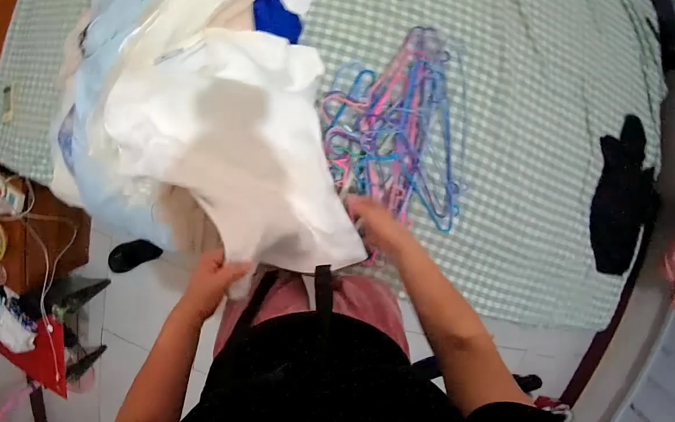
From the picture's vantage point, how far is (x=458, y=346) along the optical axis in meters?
0.403

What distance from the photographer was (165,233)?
0.756m

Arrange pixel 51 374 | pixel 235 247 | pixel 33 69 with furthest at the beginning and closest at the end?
pixel 51 374 > pixel 33 69 > pixel 235 247

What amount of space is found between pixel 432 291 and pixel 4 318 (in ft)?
4.437

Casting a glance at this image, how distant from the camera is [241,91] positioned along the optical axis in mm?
722

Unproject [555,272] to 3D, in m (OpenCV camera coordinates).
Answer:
(0.604, 0.177, 0.829)

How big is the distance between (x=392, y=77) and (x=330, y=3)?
0.226 metres

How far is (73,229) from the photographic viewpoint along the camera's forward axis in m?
1.028

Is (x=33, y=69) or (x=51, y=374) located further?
(x=51, y=374)

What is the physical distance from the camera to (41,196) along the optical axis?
826mm

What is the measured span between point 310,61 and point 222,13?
0.208 meters

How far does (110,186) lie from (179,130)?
0.765ft

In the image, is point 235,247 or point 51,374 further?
point 51,374

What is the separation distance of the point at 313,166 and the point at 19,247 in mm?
1018

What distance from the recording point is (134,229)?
75.7 cm

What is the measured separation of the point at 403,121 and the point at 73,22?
0.899 meters

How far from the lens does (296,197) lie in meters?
0.778

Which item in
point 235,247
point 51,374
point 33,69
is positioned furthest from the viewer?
point 51,374

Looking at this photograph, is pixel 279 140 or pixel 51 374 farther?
pixel 51 374

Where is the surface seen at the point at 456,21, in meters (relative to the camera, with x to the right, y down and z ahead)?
(0.302, -0.429, 0.720)

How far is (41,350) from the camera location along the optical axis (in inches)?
34.68

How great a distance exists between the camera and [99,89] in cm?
60.4

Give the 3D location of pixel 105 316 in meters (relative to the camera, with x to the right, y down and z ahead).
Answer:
(-1.025, 0.517, 1.322)
